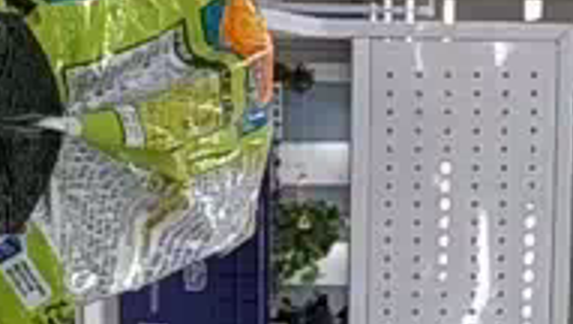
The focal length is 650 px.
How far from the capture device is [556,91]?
1.857 ft

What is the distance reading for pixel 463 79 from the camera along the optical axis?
1.850 feet

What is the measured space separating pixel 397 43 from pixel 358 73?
1.67 inches

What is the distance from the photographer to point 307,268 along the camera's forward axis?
9.185 m

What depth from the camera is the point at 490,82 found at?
0.564 meters

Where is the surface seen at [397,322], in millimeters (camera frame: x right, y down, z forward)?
(99, 143, 593)

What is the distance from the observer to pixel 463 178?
573mm

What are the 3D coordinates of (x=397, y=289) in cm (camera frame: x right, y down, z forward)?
(9.9, 11.3, 58.8)

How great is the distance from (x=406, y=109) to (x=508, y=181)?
0.110 m

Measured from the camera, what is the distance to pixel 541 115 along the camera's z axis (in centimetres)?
56.8

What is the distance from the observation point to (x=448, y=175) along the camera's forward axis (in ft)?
1.881

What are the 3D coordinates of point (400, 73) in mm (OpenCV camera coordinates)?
(99, -78, 564)

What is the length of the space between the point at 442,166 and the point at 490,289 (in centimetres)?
11.9

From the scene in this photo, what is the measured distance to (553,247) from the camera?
0.580m

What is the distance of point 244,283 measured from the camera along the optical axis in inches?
56.52
